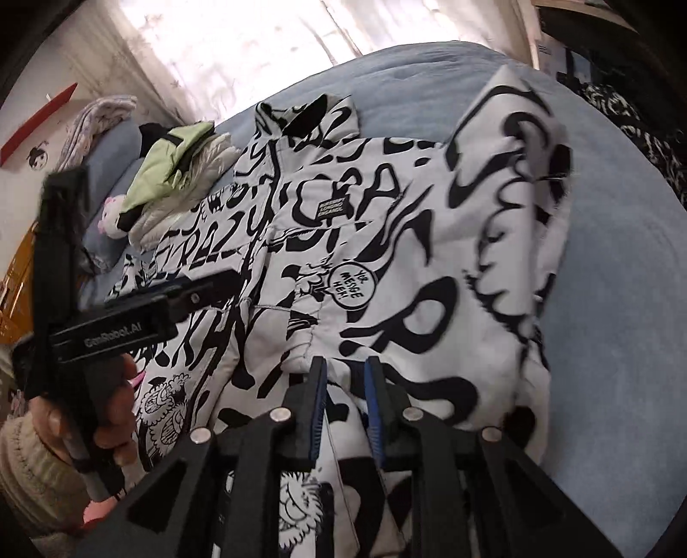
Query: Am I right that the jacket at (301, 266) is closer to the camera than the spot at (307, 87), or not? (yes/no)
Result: yes
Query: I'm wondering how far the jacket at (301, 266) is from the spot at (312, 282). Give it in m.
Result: 0.032 m
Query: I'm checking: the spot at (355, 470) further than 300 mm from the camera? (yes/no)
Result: no
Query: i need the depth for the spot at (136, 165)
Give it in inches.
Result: 34.1 in
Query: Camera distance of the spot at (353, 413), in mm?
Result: 152 mm
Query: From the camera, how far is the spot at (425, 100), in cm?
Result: 40.3 cm
